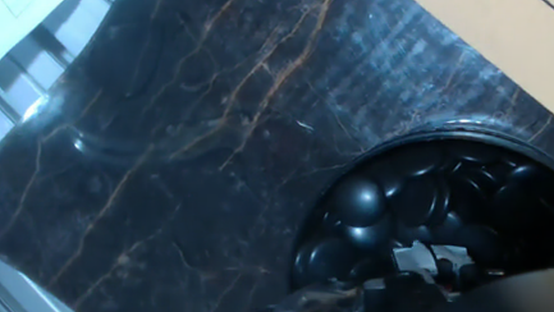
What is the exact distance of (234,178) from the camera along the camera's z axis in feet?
0.98

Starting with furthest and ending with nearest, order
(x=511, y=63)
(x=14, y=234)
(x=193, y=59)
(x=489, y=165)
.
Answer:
(x=14, y=234), (x=193, y=59), (x=511, y=63), (x=489, y=165)

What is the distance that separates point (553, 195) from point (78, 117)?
0.790 ft

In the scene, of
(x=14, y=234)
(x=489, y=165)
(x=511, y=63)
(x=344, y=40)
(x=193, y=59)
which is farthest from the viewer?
(x=14, y=234)

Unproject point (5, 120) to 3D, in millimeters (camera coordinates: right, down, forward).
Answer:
(-154, -20, 346)

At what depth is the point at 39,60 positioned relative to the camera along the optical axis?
334 mm

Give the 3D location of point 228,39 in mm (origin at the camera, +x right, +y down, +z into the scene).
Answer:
(-24, -59, 291)

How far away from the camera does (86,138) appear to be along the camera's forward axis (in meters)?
0.32

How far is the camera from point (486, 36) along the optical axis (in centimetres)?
24.9

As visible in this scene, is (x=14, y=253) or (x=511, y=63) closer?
(x=511, y=63)

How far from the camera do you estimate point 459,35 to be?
0.829 ft

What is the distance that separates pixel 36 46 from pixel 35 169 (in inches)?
2.67

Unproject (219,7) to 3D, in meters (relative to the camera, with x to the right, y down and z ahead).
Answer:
(-0.029, -0.074, 0.291)

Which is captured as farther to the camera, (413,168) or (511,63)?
(511,63)

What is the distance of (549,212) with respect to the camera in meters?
0.20

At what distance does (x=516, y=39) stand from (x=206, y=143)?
15.8 cm

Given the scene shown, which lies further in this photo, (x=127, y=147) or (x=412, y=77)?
(x=127, y=147)

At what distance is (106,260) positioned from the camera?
32.8 centimetres

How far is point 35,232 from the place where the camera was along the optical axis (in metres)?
0.33

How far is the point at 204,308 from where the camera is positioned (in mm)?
311

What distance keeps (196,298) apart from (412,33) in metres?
0.17

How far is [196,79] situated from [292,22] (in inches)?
2.30

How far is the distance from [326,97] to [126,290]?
153mm
